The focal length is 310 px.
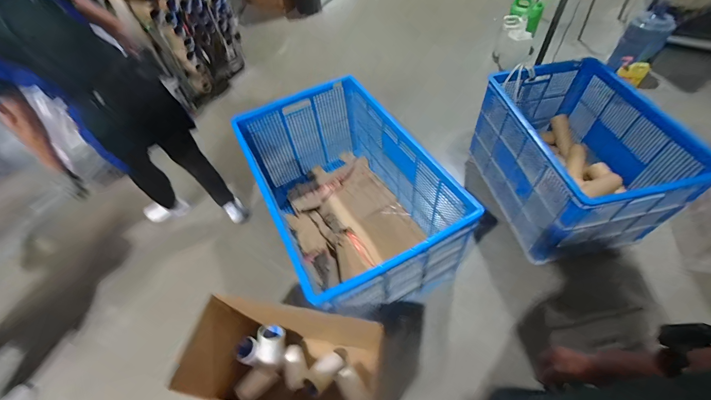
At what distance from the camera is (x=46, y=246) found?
1.566m

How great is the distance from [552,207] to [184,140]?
1.725 metres

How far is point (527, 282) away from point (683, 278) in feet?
2.458

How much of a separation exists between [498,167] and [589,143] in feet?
1.645

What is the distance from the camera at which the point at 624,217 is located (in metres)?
1.226

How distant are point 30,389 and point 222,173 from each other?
119.5 centimetres

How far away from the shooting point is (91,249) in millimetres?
1676

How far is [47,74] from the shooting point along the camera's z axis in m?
1.066

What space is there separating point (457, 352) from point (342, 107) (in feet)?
4.373

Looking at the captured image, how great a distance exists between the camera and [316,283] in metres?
1.505

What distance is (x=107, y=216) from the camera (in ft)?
5.697

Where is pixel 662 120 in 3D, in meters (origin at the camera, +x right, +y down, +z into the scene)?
(1.303, -0.338, 1.307)

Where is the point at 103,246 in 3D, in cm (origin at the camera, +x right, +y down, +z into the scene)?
(-137.2, 25.2, 169.1)

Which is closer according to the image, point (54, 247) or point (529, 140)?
point (529, 140)

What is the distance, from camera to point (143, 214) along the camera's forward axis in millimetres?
1861

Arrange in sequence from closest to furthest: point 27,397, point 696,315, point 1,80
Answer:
1. point 1,80
2. point 27,397
3. point 696,315

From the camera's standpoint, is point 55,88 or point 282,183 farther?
point 282,183

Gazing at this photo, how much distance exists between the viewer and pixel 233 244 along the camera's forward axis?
1805 mm

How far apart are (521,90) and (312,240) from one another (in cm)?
135.9

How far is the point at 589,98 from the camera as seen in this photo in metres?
1.655

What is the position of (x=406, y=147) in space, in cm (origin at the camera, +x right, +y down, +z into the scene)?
(22.4, -22.8, 134.7)

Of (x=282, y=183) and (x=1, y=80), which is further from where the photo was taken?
(x=282, y=183)

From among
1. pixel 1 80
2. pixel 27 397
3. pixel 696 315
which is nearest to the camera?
pixel 1 80
